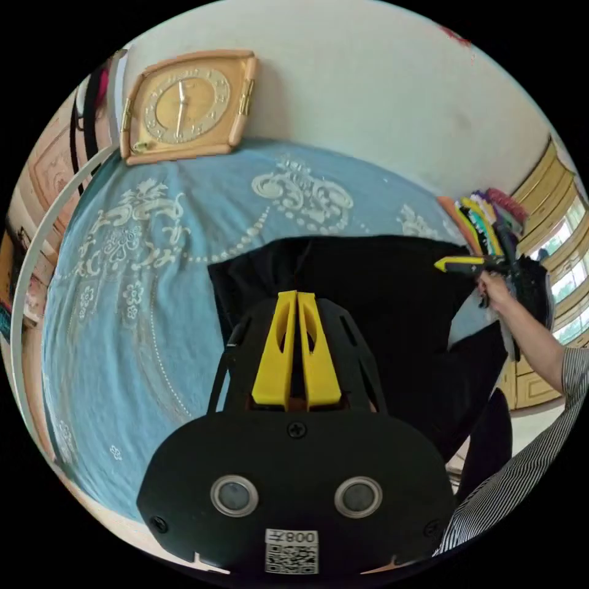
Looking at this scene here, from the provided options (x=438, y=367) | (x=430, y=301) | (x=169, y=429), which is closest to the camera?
(x=169, y=429)

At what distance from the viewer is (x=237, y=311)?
19.0 centimetres

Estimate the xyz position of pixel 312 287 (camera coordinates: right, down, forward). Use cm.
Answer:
(2.2, -1.5, 22.3)

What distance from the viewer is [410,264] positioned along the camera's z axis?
32.3 cm

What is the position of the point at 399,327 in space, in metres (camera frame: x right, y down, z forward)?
(0.167, 0.046, 0.246)

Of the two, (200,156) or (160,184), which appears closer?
(160,184)

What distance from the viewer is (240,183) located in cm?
30.2

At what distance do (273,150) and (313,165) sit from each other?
131 mm

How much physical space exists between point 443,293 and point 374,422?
429 mm

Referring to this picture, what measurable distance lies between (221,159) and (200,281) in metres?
0.355

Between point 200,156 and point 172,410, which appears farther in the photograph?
point 200,156

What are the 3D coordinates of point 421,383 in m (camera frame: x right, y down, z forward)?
(0.194, 0.131, 0.206)

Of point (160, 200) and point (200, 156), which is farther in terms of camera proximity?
point (200, 156)

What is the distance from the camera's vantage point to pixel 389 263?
0.987 ft

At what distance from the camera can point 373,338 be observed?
22.3cm

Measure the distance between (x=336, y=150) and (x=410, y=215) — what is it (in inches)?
14.49

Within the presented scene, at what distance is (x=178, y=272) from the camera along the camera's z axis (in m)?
0.202

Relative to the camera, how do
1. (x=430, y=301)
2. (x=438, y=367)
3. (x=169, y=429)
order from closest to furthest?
(x=169, y=429) < (x=438, y=367) < (x=430, y=301)

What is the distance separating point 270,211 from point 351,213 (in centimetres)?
18.2

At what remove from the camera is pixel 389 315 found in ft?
0.821

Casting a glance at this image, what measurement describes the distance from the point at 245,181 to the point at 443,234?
68.4cm

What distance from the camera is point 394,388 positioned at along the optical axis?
0.196 metres

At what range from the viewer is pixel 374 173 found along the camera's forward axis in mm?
493
